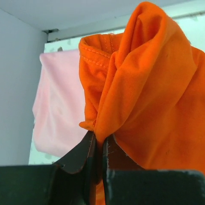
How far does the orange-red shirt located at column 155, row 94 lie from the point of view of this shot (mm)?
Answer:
142 millimeters.
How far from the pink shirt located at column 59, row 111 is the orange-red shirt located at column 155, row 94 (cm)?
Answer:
23.8 centimeters.
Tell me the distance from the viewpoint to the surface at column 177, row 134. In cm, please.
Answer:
18.2 centimeters.
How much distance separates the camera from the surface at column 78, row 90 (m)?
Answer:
0.321 meters.
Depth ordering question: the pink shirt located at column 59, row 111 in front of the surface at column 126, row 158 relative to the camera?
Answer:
No.
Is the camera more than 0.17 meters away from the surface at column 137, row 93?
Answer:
No.
